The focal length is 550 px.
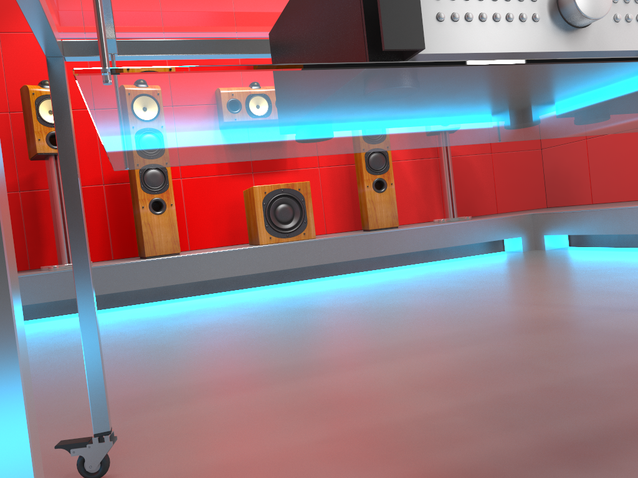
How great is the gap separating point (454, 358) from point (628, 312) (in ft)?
2.08

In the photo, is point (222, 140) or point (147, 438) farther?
point (147, 438)

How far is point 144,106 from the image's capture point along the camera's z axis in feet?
1.53

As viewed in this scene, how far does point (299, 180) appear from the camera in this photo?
4.05 metres

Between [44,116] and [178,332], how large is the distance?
1.71 m

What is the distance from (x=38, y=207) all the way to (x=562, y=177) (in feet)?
12.8

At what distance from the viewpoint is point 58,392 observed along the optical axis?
4.62ft

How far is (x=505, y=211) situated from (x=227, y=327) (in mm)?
3189

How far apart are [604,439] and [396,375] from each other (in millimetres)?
490

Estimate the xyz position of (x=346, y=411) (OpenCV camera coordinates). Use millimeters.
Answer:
(51, 324, 1039)

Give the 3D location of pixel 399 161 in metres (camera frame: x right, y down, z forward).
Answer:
(0.63, -0.60, 4.30)

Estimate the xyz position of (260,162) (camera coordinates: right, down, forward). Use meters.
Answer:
(-0.42, -0.55, 3.96)

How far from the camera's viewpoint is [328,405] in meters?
1.08

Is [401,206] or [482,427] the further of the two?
[401,206]

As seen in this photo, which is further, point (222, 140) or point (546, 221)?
point (546, 221)

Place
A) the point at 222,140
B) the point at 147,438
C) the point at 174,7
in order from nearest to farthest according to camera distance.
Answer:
the point at 222,140, the point at 174,7, the point at 147,438

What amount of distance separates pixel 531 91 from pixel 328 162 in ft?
11.6

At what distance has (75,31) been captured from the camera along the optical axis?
0.83m

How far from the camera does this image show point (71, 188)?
834 millimetres

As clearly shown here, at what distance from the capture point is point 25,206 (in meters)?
3.50

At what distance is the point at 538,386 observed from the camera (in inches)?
41.6

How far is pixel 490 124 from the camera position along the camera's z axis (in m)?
0.81

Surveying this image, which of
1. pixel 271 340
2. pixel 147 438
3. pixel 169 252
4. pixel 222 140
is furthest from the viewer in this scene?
pixel 169 252
